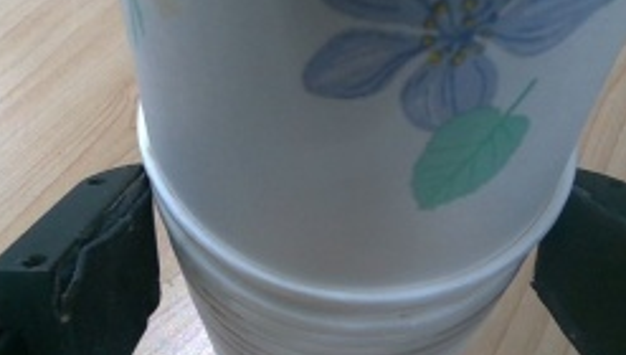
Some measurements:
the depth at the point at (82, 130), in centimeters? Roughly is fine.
23 cm

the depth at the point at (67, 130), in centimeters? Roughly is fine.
23 cm

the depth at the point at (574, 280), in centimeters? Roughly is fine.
9 cm

